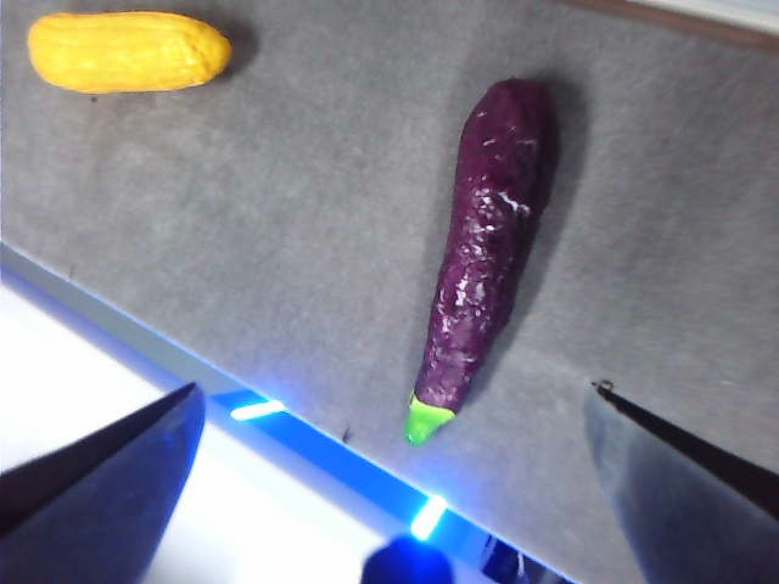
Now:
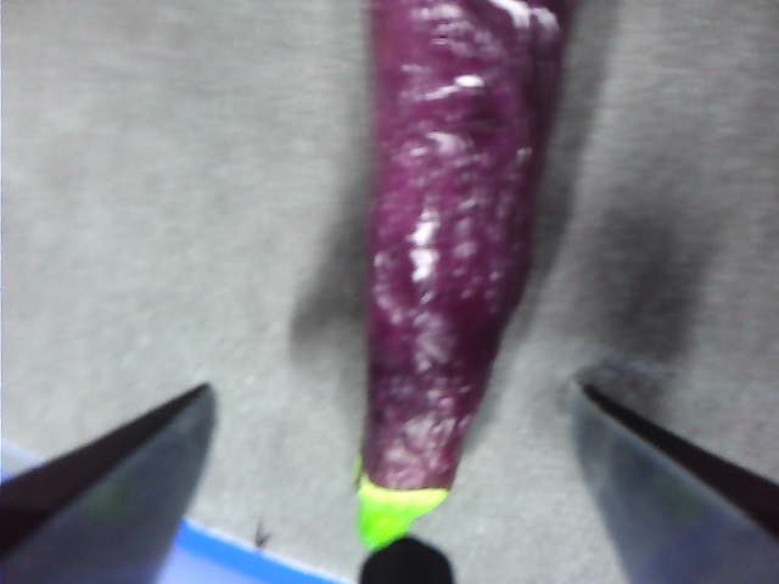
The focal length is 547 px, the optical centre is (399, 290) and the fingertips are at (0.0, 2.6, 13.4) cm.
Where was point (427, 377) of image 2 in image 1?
[454, 351]
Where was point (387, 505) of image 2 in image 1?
[423, 414]
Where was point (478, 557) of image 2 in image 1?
[466, 464]
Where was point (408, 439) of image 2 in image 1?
[440, 381]
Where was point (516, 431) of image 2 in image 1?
[496, 397]
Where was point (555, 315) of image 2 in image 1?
[525, 338]
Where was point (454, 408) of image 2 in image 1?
[464, 369]
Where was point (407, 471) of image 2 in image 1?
[437, 397]
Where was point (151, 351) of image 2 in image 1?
[308, 320]
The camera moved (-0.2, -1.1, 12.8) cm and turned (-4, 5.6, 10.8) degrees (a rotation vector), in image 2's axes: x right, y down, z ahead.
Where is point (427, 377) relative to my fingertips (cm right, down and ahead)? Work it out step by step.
Match in image 1: (454, 351)
Lens distortion: small
Corrected for the turn = (454, 351) rotated by (4, -5.6, -10.8) degrees = (407, 306)
Disparity in y = 306 - 377 = -71 px
Pixels from centre = 306 - 290 = 16 px
Depth = (focal length * move down - pixels from centre * move ahead) / disparity = (547 * (-1.1) - 16 * 12.8) / (-71) = (-601.7 - 204.8) / (-71) = -806.5 / (-71) = 11.4 cm
Right of the camera = (x - centre x) * depth / focal length = (427 - 399) * 11.4 / 547 = 0.6 cm
Down from the camera = (y - centre y) * depth / focal length = (377 - 290) * 11.4 / 547 = 1.8 cm
From the fingertips = (right, down, depth) - fingertips = (0.6, 1.8, 11.4) - (0.0, 2.6, 13.4) = (0.6, -0.8, -2.0) cm
Between the fingers? maybe
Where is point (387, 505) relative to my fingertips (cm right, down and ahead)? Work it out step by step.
Match in image 1: (423, 414)
Lens distortion: small
Corrected for the turn = (423, 414) rotated by (4, -5.6, -10.8) degrees = (389, 373)
Disparity in y = 373 - 505 = -132 px
Pixels from centre = 373 - 290 = 83 px
Depth = (focal length * move down - pixels from centre * move ahead) / disparity = (547 * (-1.1) - 83 * 12.8) / (-132) = (-601.7 - 1062.4) / (-132) = -1664.1 / (-132) = 12.6 cm
Right of the camera = (x - centre x) * depth / focal length = (387 - 399) * 12.6 / 547 = -0.3 cm
Down from the camera = (y - centre y) * depth / focal length = (505 - 290) * 12.6 / 547 = 5.0 cm
From the fingertips = (right, down, depth) - fingertips = (-0.3, 5.0, 12.6) - (0.0, 2.6, 13.4) = (-0.3, 2.4, -0.8) cm
Between the fingers? no
